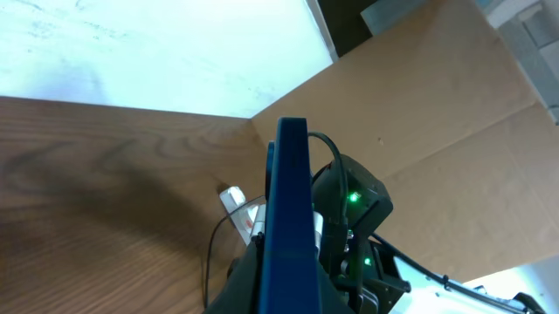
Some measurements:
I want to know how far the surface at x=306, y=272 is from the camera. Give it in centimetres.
6.6 centimetres.

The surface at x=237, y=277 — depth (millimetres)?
69 millimetres.

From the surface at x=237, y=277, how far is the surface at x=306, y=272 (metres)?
0.017 metres.

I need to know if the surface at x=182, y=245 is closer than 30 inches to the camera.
Yes.

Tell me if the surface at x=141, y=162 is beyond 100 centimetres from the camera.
No.

